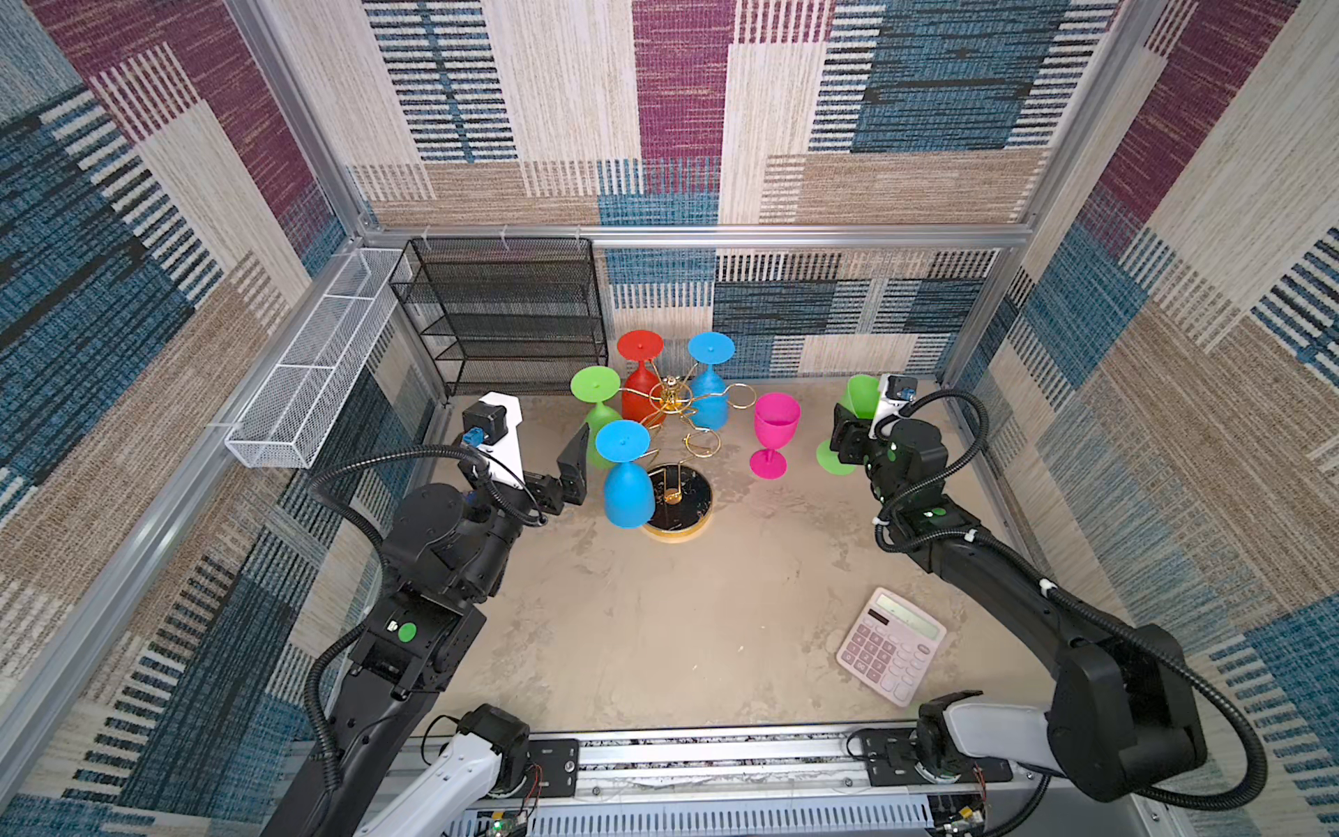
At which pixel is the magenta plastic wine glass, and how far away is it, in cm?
(776, 416), 95.6 cm
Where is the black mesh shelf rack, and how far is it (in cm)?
(468, 303), 109.0 cm
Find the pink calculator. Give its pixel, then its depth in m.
(889, 630), 0.845 m
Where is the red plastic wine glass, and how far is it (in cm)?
(641, 397), 79.7 cm
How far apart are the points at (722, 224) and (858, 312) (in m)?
0.375
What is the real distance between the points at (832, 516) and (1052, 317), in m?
0.514
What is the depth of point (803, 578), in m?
0.930
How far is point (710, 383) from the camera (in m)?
0.896
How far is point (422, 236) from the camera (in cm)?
92.7
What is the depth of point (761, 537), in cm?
98.5
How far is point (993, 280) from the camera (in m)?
1.042
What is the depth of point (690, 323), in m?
1.147
